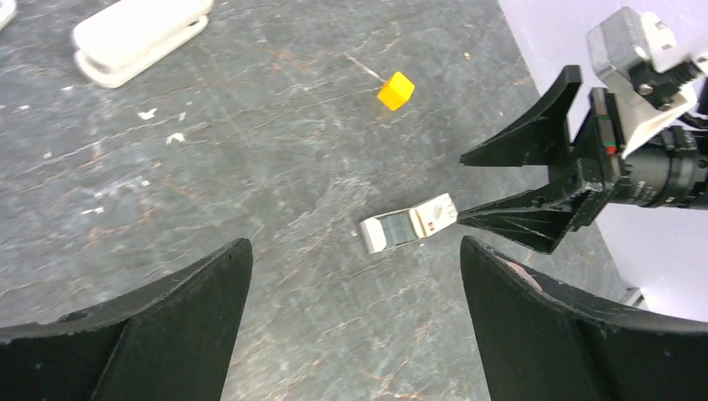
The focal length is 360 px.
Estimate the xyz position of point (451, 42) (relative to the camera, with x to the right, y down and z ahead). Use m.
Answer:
(0.130, -0.226, 0.510)

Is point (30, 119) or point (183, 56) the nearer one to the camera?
point (30, 119)

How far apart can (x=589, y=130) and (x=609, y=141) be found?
0.018 meters

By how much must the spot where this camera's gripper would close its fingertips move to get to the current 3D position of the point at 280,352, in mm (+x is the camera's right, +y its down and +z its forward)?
(-55, 88, 106)

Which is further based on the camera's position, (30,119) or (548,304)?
(30,119)

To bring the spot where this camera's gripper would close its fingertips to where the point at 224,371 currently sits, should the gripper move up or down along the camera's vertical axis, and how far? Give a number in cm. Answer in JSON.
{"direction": "down", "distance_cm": 3.7}

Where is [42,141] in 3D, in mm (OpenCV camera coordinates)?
(-192, -36, 216)

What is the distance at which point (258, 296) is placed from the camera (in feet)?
0.848

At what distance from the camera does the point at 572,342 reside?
7.2cm

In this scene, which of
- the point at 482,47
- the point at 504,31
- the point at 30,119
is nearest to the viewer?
the point at 30,119

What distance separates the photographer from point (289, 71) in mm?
335

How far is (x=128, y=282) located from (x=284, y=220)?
0.112 meters

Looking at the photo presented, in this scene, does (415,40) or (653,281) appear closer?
(415,40)

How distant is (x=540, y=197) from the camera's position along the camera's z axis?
25.6 cm

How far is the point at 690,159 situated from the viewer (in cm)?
23.8

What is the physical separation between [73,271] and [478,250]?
0.222 m

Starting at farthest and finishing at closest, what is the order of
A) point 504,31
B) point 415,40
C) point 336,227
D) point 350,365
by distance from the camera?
point 504,31 > point 415,40 > point 336,227 > point 350,365

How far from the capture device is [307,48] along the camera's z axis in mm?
356

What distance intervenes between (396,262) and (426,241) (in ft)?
0.154

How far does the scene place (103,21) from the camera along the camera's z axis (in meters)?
0.220

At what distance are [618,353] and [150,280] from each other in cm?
24.2

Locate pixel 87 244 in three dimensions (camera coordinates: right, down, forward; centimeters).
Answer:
(-16.2, 2.6, 21.3)

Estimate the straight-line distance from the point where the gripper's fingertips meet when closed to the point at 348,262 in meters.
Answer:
0.162

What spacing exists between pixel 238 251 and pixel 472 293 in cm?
8.8

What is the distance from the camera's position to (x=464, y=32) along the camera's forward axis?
54.0 cm

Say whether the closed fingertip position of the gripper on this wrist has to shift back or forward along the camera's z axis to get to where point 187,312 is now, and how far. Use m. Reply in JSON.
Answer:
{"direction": "back", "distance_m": 0.056}

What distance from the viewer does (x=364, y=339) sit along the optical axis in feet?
0.965
